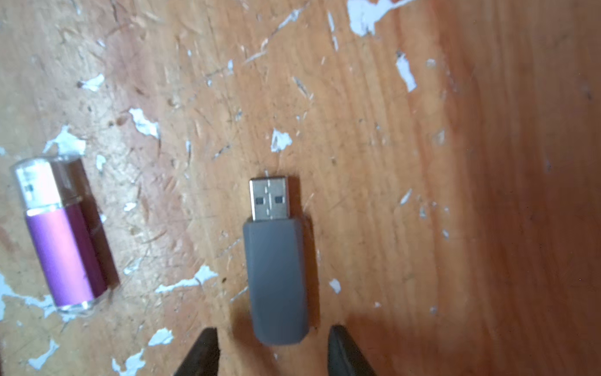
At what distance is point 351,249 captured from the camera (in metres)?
0.106

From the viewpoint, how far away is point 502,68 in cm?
9.8

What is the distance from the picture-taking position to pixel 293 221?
0.317 feet

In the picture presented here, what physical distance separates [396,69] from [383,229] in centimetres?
5.0

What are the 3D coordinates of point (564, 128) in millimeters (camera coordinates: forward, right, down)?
(102, 85, -18)

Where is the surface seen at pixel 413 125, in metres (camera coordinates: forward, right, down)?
(0.099, 0.037, -0.019)

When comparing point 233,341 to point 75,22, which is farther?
point 233,341

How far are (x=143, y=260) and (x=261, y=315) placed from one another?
0.047 m

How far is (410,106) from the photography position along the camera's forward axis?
0.098m

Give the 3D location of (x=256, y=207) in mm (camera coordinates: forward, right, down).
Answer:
(96, -15, 6)

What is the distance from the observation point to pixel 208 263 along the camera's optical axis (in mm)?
104

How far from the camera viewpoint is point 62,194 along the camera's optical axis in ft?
0.301

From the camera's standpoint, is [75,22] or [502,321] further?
[502,321]

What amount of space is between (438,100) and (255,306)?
0.088m

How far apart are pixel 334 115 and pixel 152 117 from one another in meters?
0.061

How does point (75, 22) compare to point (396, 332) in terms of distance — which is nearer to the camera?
point (75, 22)

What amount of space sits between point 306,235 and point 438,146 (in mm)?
52

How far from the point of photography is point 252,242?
96 mm

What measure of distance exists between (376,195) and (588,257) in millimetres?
76

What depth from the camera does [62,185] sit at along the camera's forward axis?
0.302 ft

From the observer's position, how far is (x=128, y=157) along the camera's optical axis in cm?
9.6
